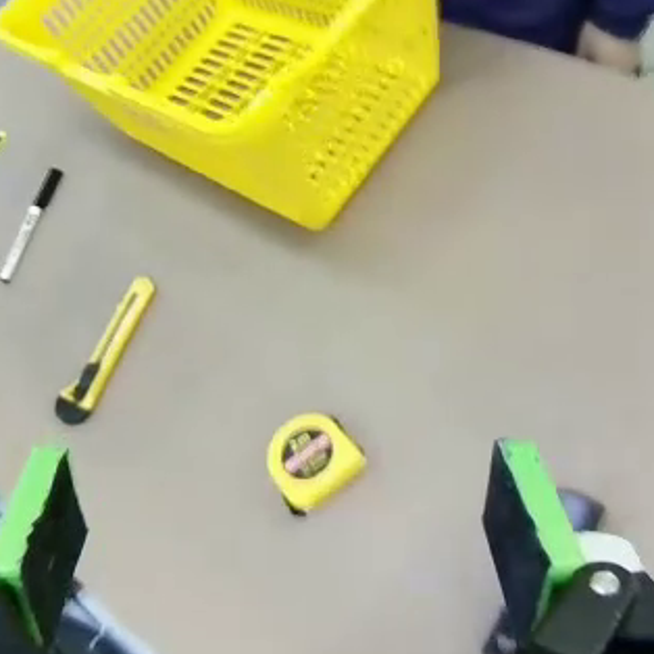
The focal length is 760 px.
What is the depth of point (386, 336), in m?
0.56
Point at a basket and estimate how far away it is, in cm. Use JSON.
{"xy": [238, 9], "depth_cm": 80.6}
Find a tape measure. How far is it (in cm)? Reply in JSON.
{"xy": [317, 457], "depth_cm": 50.9}
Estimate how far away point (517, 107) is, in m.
0.62
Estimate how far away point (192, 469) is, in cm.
55.9
